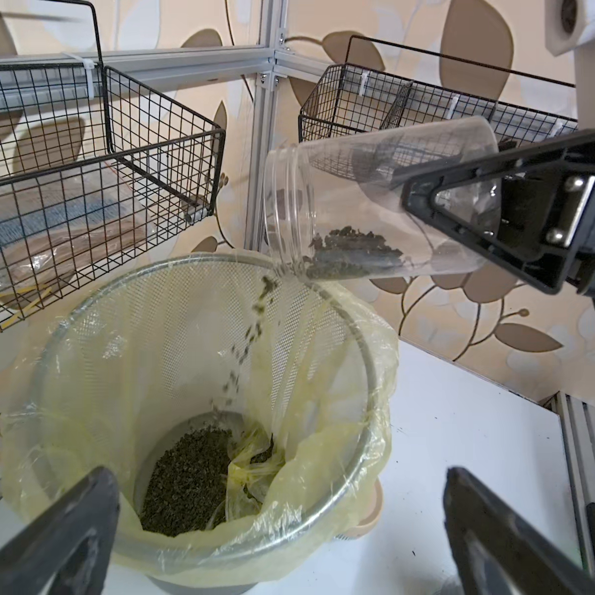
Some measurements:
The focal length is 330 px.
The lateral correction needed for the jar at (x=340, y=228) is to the right.
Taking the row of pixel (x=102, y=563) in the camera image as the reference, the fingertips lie above it.
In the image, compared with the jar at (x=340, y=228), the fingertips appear lower.
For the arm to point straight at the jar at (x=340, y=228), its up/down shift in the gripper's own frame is 3.3 centimeters up.
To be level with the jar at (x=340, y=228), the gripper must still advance 13.0 centimeters.
